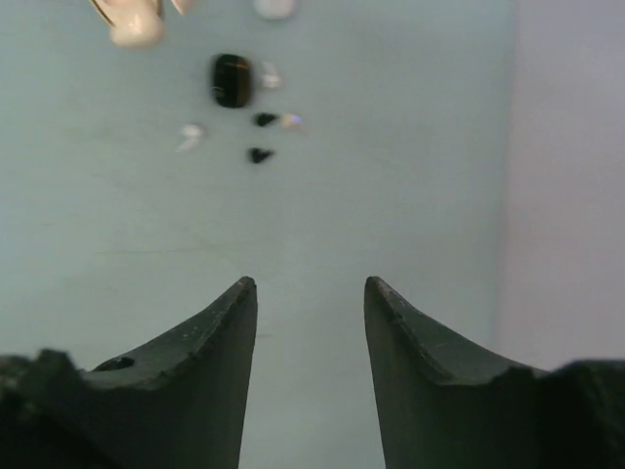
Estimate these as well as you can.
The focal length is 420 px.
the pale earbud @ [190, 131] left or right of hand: left
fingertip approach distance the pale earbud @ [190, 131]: 272 millimeters
